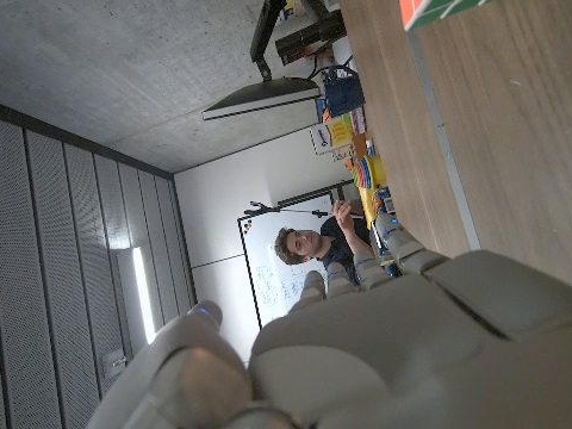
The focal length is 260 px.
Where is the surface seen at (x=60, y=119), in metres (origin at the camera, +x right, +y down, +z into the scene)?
(-1.305, -0.499, 1.531)

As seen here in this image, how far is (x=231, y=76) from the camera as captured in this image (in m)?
1.55

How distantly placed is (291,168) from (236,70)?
3.355 ft

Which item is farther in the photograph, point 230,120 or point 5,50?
point 230,120

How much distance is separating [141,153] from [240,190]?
2.782ft

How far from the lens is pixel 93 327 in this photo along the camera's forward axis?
4.778 ft

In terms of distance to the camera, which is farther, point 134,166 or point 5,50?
point 134,166

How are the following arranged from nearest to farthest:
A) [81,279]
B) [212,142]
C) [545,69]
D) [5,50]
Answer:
[545,69] < [5,50] < [81,279] < [212,142]

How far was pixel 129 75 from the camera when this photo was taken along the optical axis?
4.453ft

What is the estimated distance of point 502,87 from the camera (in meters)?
0.18

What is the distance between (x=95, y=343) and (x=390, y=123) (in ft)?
5.87

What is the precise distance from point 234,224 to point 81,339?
4.435 feet

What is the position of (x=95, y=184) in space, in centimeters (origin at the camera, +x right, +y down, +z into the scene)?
(-125.6, -18.1, 173.5)

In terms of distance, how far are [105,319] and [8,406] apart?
21.01 inches

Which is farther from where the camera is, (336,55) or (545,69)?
(336,55)

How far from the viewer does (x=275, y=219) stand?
2109mm

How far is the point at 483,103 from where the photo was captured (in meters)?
0.20

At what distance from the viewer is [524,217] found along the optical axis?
0.18m

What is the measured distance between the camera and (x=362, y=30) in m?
0.47

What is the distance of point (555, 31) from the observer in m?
0.13

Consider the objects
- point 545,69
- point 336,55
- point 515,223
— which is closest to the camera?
point 545,69

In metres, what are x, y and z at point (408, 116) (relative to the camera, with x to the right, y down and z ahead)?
(0.161, -0.119, 0.358)

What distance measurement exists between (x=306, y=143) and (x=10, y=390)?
227.9cm
